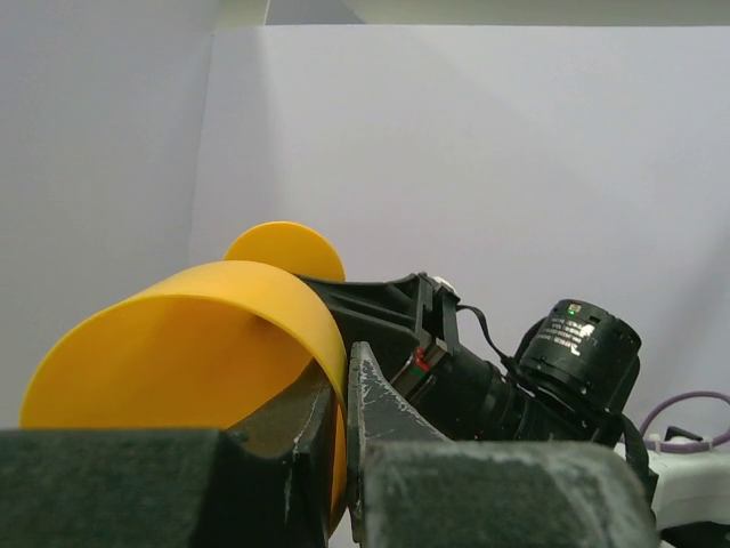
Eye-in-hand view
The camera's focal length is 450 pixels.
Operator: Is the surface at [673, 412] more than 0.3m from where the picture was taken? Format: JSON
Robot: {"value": true}
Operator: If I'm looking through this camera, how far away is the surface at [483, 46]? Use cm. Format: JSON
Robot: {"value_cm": 70.7}
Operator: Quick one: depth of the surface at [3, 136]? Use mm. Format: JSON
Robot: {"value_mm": 589}
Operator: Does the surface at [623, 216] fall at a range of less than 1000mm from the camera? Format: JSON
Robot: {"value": true}
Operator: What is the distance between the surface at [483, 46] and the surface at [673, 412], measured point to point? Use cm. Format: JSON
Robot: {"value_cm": 63.0}
